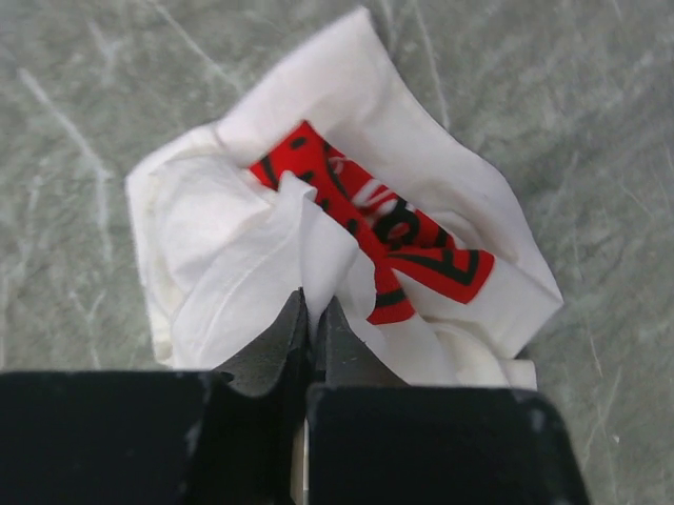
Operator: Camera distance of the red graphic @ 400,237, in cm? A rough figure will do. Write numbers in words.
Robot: Twenty-seven centimetres
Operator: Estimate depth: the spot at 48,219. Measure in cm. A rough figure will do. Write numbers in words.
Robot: Thirty-one centimetres
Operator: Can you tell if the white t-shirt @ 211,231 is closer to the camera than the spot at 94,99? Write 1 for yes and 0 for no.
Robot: 1
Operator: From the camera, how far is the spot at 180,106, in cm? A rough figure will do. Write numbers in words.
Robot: Twenty-nine centimetres
